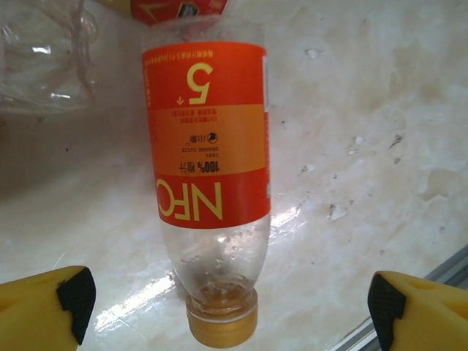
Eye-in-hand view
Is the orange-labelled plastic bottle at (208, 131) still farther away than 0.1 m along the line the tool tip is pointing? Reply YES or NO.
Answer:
NO
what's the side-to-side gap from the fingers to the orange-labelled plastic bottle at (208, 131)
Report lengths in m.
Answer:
0.009 left
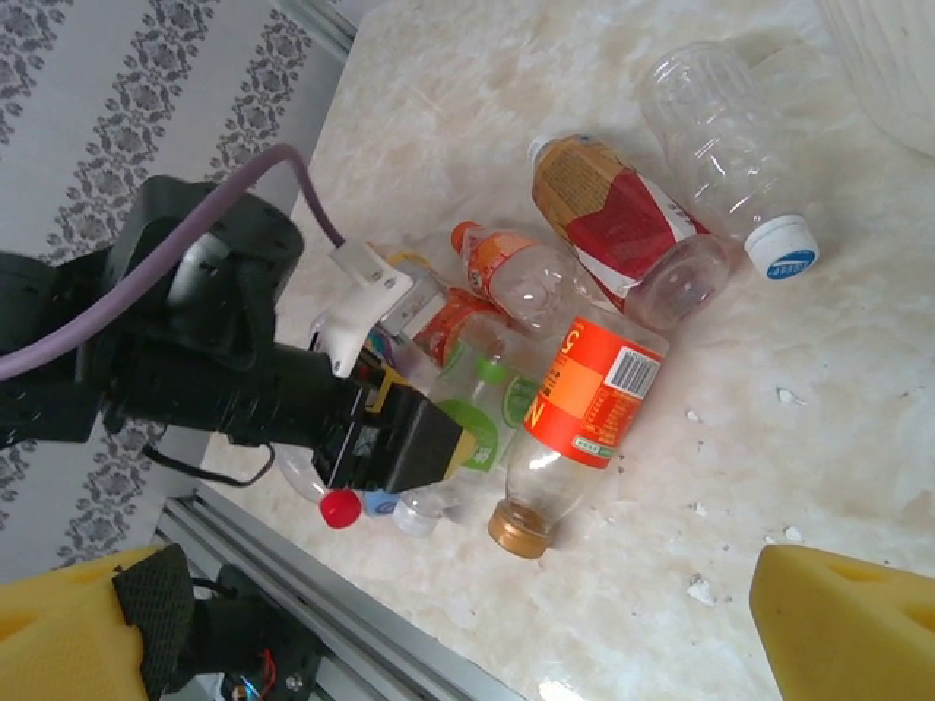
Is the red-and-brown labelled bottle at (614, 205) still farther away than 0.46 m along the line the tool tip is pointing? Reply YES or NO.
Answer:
NO
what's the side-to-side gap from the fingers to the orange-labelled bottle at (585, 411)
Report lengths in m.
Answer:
0.067 right
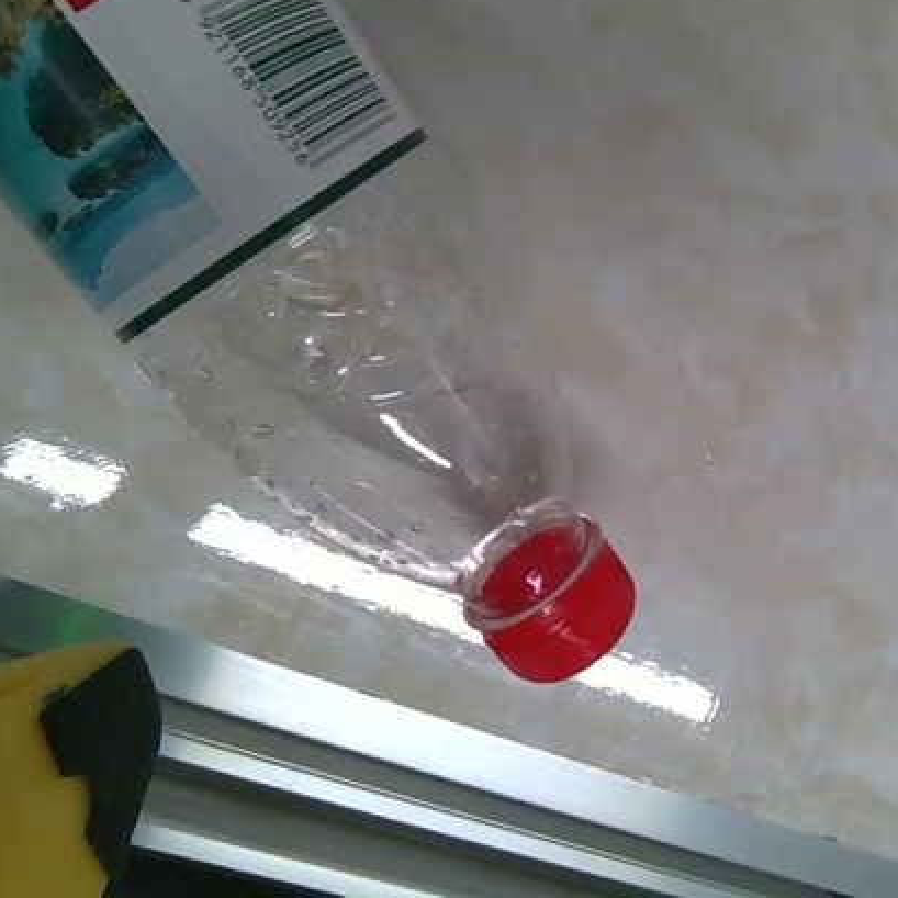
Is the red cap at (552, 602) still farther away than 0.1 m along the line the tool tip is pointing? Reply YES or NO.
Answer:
NO
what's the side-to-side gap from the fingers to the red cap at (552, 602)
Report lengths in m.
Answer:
0.006 left
